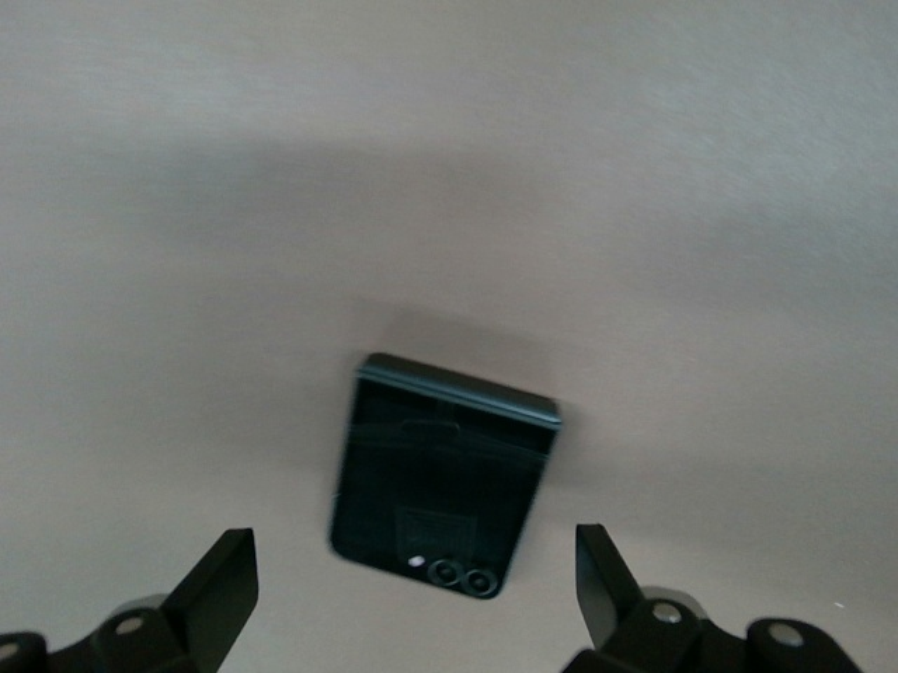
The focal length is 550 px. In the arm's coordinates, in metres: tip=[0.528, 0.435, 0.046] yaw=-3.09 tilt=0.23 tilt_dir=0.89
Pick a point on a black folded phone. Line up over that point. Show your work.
Black folded phone: at (442, 484)
Going straight down, the gripper lands at: (432, 488)
Offset right in the picture: about 0.003 m
Offset up in the picture: about 0.001 m
Picture right, in the arm's axes = (cos(yaw), sin(yaw)) = (cos(-3.09), sin(-3.09)) = (-0.999, -0.052)
Picture up, in the arm's axes = (-sin(yaw), cos(yaw)) = (0.052, -0.999)
Move = offset right * picture right + offset up * picture up = 0.003 * (-0.999, -0.052) + 0.001 * (0.052, -0.999) = (-0.003, -0.001) m
Goal = tip + move = (0.528, 0.435) + (-0.003, -0.001) = (0.525, 0.434) m
Length of the move = sqrt((-0.003)^2 + (-0.001)^2) = 0.003 m
Lined up before moving (within 0.02 m)? 0.003 < 0.02, so yes
